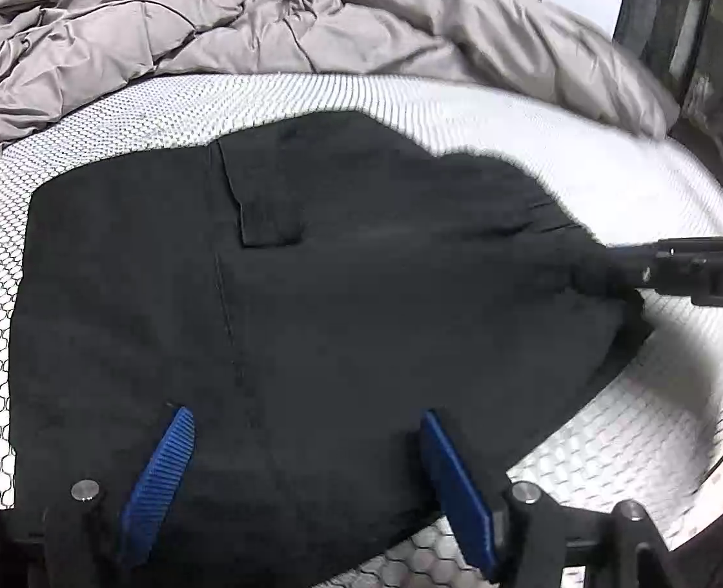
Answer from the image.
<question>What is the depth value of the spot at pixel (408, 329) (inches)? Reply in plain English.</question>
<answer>That's 6.3 inches.</answer>
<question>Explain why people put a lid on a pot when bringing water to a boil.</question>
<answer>A lid traps heat and steam, so the water boils sooner and uses less energy.</answer>
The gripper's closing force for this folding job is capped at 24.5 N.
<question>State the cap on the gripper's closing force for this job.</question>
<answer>The closing force is capped at 24.5 N.</answer>
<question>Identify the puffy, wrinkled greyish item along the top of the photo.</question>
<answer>It looks like a padded fabric item, such as a quilted jacket or a duvet.</answer>
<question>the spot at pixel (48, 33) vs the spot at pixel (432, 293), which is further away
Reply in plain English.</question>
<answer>I'd go with the spot at pixel (48, 33).</answer>
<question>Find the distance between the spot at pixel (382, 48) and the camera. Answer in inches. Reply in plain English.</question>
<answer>It's 22.8 inches away.</answer>
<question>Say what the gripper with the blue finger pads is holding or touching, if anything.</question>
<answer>The blue-padded fingers are open over a piece of dark cloth and do not appear to be gripping it.</answer>
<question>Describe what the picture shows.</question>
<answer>A black garment lies on a white mesh-patterned surface beneath an open gripper with blue finger pads, while another dark gripper reaches its right edge and a puffy greyish item lies behind it.</answer>
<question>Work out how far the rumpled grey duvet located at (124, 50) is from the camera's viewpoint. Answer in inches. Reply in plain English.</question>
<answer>Somewhere near 17.2 inches.</answer>
